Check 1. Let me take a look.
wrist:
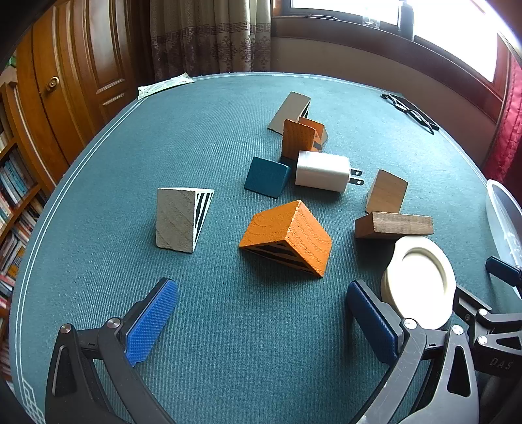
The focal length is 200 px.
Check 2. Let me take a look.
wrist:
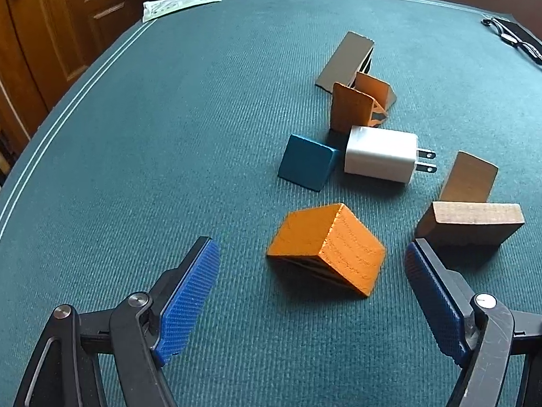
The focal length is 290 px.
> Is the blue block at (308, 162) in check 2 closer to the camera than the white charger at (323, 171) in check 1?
No
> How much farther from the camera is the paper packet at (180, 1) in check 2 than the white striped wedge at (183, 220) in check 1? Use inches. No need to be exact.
12 inches
